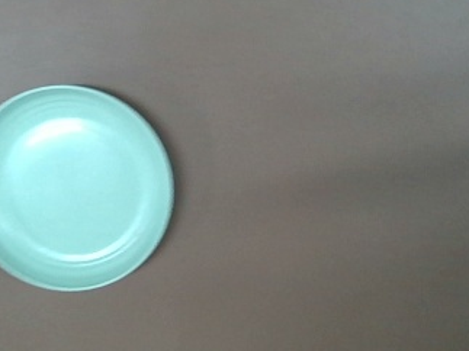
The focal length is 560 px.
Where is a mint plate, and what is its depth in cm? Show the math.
Location: (67, 187)
Endpoints: (66, 86), (66, 290)
Size in pixels = 290 - 86 = 204 px
True size ~ 20.0 cm
Distance from the camera = focal length * true size / size in pixels = 560 * 20.0 / 204 = 54.9 cm
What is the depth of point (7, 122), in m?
0.537
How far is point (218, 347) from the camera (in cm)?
58.6
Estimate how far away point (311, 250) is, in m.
0.565
